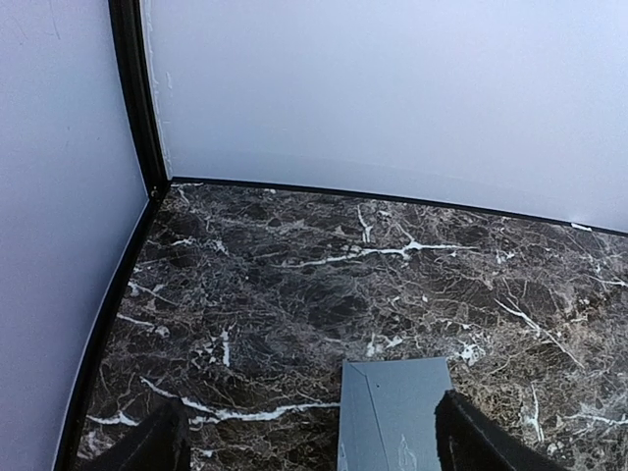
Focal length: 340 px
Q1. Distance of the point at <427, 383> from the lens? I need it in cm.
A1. 31.0 centimeters

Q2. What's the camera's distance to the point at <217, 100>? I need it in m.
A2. 0.422 meters

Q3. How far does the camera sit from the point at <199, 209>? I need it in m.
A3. 0.449 meters

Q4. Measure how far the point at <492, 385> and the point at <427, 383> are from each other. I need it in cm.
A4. 8.2 centimeters

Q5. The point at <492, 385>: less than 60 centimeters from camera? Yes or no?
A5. yes

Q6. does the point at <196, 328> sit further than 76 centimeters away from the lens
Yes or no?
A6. no

